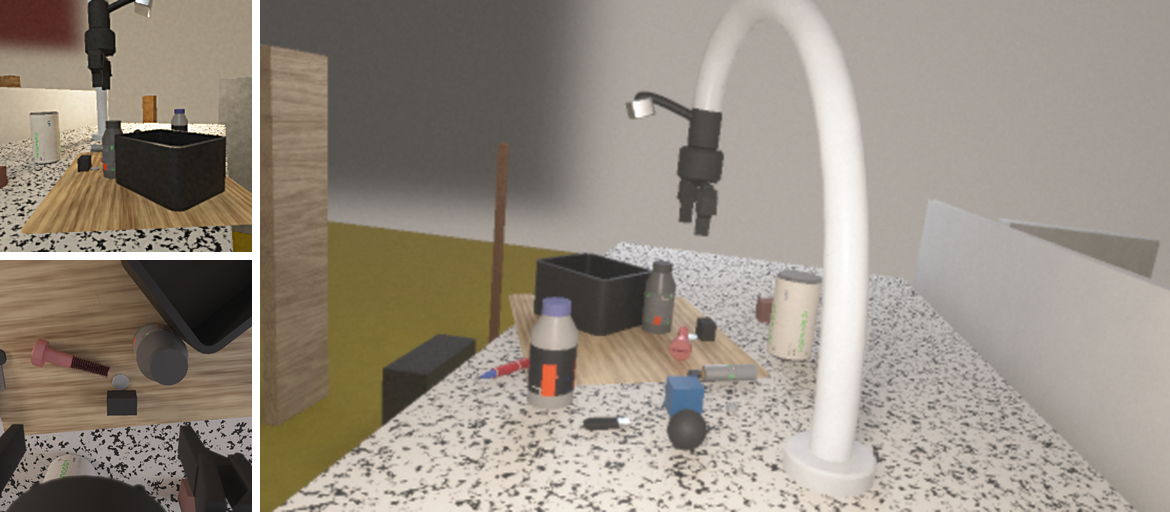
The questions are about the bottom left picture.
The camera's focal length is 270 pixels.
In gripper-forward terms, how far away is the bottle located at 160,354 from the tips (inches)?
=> 2.5
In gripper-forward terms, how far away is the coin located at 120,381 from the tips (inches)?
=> 6.6
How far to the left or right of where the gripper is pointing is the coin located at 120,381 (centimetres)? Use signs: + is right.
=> 1.2
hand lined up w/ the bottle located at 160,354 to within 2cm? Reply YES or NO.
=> NO.
